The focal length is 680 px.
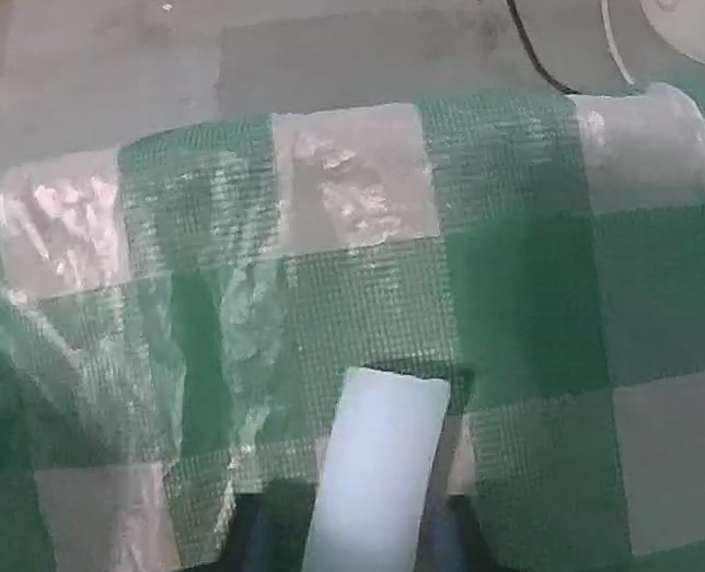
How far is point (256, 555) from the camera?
0.333 feet

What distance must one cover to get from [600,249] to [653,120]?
0.029m

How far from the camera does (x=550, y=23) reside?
59.0 centimetres

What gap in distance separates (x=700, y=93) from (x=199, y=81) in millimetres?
528

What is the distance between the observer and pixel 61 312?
0.406 ft

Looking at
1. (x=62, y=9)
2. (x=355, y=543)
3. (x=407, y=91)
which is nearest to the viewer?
(x=355, y=543)

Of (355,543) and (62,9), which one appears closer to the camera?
(355,543)

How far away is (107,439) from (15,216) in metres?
0.049

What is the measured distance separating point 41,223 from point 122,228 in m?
0.018

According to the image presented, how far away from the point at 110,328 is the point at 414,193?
6.3 cm

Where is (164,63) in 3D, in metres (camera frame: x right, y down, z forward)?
(-0.174, -0.211, 0.594)

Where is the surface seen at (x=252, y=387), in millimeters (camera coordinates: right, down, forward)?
(-19, 19, 123)

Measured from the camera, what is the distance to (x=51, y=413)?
0.404ft

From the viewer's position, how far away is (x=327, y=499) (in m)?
0.114

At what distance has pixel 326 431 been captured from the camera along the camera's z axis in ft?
0.402

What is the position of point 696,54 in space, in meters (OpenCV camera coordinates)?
(0.332, -0.232, 0.571)

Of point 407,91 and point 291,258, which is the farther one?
point 407,91

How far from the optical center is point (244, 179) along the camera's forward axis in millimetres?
123

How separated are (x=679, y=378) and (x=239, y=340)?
8.7 centimetres

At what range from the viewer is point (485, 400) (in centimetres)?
12.4

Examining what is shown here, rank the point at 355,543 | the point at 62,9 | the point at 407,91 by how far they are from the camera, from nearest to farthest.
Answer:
the point at 355,543, the point at 407,91, the point at 62,9

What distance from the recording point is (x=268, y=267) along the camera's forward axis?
0.123 m

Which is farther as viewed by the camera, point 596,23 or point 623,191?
point 596,23
